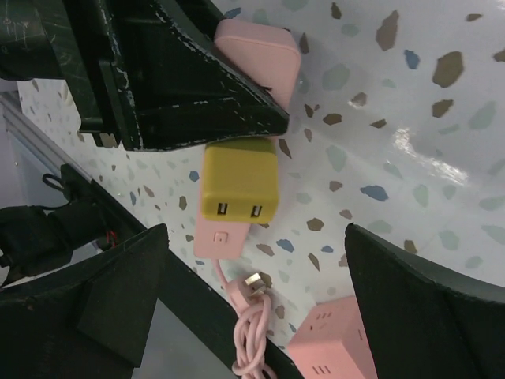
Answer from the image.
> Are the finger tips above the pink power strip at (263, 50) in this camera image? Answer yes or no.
No.
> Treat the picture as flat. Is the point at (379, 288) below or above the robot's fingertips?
In the picture, the point at (379, 288) is below the robot's fingertips.
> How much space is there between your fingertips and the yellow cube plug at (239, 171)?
Around 3.3 cm to the yellow cube plug at (239, 171).
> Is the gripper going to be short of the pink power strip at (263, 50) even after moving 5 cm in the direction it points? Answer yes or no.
yes
